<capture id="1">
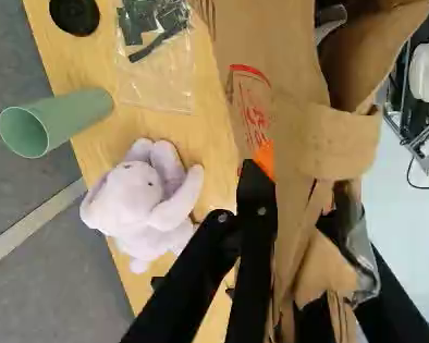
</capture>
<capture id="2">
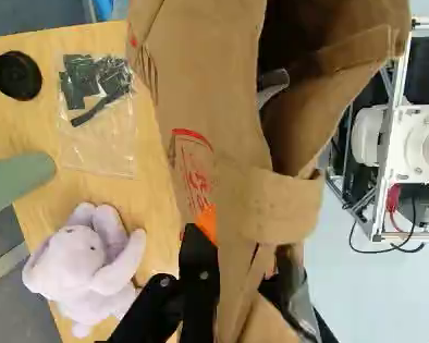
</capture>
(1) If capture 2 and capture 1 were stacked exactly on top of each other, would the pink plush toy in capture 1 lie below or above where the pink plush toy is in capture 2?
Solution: Above.
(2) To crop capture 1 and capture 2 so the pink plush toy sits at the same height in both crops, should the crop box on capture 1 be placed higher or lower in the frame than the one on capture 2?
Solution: Higher.
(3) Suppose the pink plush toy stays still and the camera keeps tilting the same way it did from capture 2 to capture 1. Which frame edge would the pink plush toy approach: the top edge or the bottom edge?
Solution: The top edge.
